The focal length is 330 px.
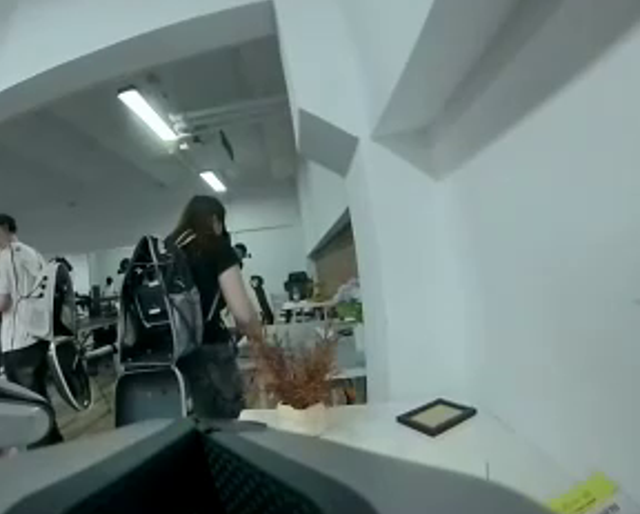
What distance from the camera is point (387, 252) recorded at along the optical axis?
3.083 ft

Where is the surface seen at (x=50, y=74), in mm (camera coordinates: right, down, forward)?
(-1109, -835, 1031)

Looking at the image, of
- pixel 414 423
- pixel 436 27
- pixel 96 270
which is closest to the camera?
pixel 436 27

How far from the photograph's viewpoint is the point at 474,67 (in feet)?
2.113

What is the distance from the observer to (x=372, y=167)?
0.954 meters

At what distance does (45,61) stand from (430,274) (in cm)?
170.8

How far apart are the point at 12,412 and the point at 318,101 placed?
1.016 m

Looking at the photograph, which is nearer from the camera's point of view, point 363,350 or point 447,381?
point 447,381

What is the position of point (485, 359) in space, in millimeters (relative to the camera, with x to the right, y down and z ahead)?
(393, 230, 789)

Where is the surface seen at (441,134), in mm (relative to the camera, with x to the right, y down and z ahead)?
(323, -308, 878)

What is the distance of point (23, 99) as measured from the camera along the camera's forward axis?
1091 millimetres

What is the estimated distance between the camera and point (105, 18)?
3.396ft

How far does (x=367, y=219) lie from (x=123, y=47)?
116.4 centimetres

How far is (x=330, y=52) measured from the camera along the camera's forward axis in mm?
974

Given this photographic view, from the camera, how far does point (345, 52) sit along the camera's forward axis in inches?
38.31

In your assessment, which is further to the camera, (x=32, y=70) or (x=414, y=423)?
(x=32, y=70)

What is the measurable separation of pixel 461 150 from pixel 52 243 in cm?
541.0

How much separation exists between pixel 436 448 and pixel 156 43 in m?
1.595

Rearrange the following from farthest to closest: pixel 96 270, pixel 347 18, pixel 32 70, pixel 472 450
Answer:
pixel 96 270 → pixel 32 70 → pixel 347 18 → pixel 472 450

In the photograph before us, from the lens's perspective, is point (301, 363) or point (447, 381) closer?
point (301, 363)

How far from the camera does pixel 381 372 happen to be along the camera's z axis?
103.3cm

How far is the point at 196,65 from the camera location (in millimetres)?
2703

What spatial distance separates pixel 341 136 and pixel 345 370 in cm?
89.5
